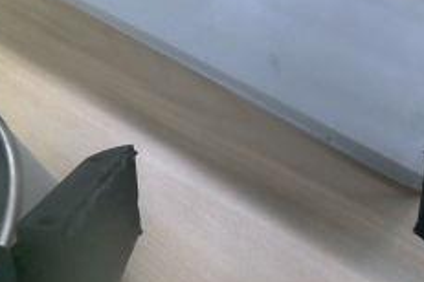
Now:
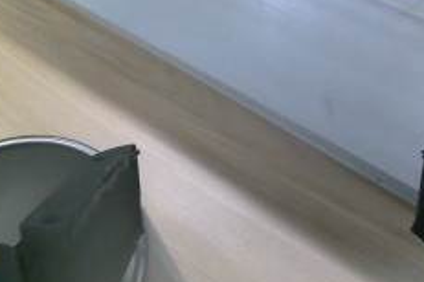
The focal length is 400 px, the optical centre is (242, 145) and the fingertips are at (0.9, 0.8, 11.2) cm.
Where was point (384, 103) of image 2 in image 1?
[336, 59]
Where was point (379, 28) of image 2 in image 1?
out of view
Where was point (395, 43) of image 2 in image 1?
out of view
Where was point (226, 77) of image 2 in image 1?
[167, 36]
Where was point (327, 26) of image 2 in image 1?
out of view
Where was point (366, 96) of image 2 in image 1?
[316, 51]
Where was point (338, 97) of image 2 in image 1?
[287, 55]
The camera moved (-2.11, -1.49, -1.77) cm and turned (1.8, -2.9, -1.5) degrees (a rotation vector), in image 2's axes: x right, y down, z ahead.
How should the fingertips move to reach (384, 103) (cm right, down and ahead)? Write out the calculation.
In image 1: (336, 59)
Lens distortion: small
Without the rotation = (336, 59) rotated by (-1.8, 2.9, 1.5) degrees = (359, 74)
Disparity in y = 74 - 103 = -29 px
Pixels from centre = 74 - 145 = -71 px
Depth = (focal length * move down - pixels from centre * move ahead) / disparity = (400 * (-1.49) - (-71) * (-1.77)) / (-29) = (-596 - 125.67) / (-29) = -721.67 / (-29) = 24.9 cm
Right of the camera = (x - centre x) * depth / focal length = (384 - 242) * 24.9 / 400 = 8.8 cm
Down from the camera = (y - centre y) * depth / focal length = (103 - 145) * 24.9 / 400 = -2.6 cm
Offset = (right, down, depth) - fingertips = (8.8, -2.6, 24.9) - (0.9, 0.8, 11.2) = (7.9, -3.4, 13.7) cm
Would closing now pinch that exact spot? no
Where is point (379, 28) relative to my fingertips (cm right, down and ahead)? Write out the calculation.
In image 1: out of view, so can't triangulate
Estimated depth ≈ 27.4 cm
Right of the camera = (x - centre x) * depth / focal length = (379 - 242) * 27.4 / 400 = 9.4 cm
Down from the camera = (y - centre y) * depth / focal length = (28 - 145) * 27.4 / 400 = -8.0 cm
Offset = (right, down, depth) - fingertips = (9.4, -8.0, 27.4) - (0.9, 0.8, 11.2) = (8.5, -8.8, 16.2) cm
Would closing now pinch that exact spot? no
